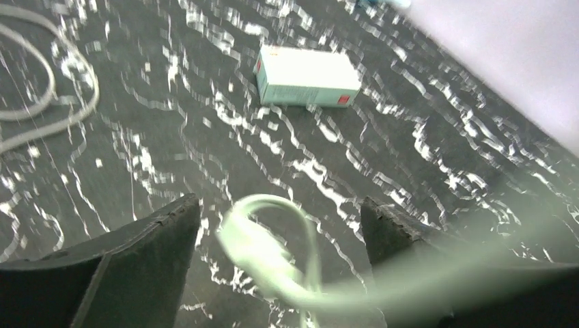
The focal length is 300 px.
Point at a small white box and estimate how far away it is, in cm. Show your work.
Position in the image: (304, 76)
Edges: (256, 74), (359, 78)
Span in pixels = sqrt((359 - 256)^2 + (78 - 74)^2) = 103 px
True span ≈ 12.2 cm
Depth = focal length * true span / span in pixels = 300 * 12.2 / 103 = 35.5 cm
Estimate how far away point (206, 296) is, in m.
0.215
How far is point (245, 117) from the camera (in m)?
0.316
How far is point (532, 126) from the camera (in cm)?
46.4
